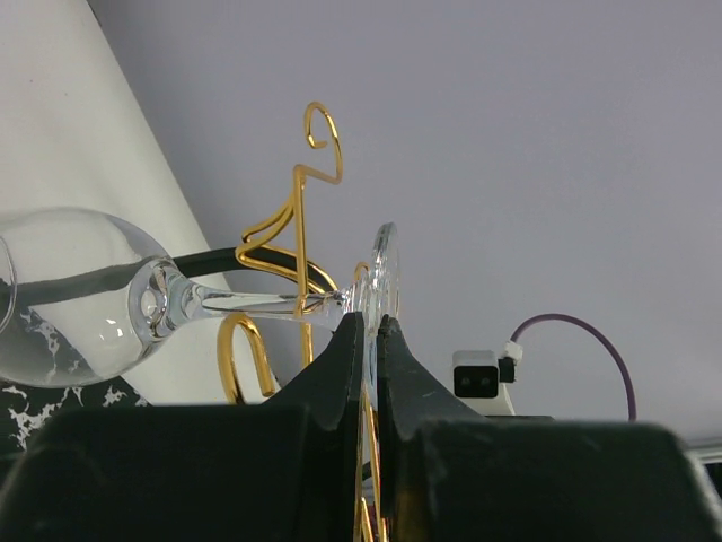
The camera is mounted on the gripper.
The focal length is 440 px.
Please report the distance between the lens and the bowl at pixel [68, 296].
About 0.158 m

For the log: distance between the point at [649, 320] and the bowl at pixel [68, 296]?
About 0.795 m

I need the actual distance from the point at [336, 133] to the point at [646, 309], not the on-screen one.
About 0.562 m

